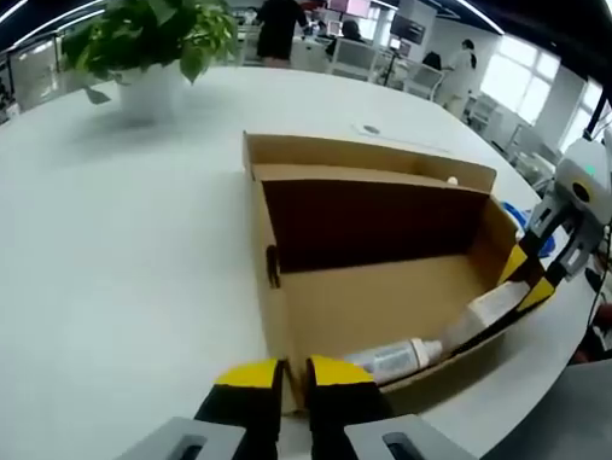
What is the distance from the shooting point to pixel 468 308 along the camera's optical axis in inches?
6.89

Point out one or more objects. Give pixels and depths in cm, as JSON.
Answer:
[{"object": "open cardboard shoe box", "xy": [383, 296], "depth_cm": 23.8}, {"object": "white table", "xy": [81, 272], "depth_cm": 18.6}, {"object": "white tube", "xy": [414, 354], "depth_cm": 17.1}]

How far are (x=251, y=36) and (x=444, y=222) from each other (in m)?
3.017

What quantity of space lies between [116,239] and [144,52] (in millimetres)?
314

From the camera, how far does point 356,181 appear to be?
0.208 meters

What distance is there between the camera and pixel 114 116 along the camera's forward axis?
1.430 feet

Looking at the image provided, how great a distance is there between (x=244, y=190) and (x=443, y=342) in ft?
0.923

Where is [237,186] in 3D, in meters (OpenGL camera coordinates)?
(-0.088, 0.056, -0.316)

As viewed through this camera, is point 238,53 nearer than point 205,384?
No

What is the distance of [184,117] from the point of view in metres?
0.444

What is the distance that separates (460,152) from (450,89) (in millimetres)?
3258

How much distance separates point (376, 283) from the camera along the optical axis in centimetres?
24.8

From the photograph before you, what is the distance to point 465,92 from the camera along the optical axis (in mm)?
2883

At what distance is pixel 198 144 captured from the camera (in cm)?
37.7

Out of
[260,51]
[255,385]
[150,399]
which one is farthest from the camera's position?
[260,51]

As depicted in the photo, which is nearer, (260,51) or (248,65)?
(260,51)

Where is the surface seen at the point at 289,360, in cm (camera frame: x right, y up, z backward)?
(-0.7, -5.6, -9.9)

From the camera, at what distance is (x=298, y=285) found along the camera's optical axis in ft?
0.753
